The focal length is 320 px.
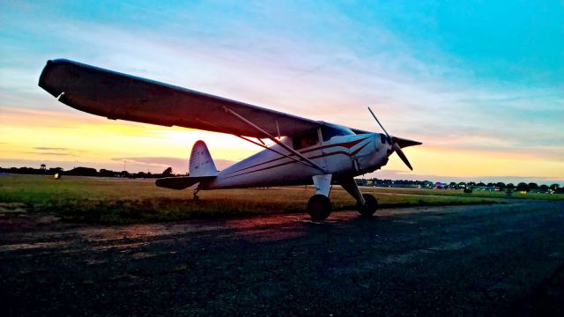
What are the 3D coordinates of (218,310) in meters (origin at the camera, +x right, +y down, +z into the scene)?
(-0.45, 1.08, 2.27)

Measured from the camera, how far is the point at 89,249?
4.42m

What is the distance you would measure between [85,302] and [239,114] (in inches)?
296

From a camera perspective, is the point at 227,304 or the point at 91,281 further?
the point at 91,281

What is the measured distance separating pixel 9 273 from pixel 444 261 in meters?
4.88

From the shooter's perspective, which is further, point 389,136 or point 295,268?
point 389,136

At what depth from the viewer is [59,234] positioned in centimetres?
564

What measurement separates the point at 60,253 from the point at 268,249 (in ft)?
8.94

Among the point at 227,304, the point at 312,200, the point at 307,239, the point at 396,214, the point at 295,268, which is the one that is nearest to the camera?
the point at 227,304

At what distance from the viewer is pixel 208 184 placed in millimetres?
14070

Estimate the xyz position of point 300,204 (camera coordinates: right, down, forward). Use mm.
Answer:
(839, 2148, 14797)

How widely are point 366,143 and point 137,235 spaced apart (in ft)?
20.7

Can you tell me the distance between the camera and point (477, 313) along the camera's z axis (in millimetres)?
2334

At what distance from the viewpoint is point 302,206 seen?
1396 cm

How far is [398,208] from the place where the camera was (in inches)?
601

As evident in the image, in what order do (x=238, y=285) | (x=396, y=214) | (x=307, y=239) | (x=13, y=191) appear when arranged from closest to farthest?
(x=238, y=285) → (x=307, y=239) → (x=396, y=214) → (x=13, y=191)

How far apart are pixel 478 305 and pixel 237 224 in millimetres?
5878

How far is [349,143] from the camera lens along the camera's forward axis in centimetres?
941

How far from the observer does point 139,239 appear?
5355 millimetres

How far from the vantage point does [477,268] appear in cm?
380

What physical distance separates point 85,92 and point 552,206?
2781cm

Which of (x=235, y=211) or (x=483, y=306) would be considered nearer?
(x=483, y=306)

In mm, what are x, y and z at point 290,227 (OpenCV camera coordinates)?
(191, 1577, 7266)
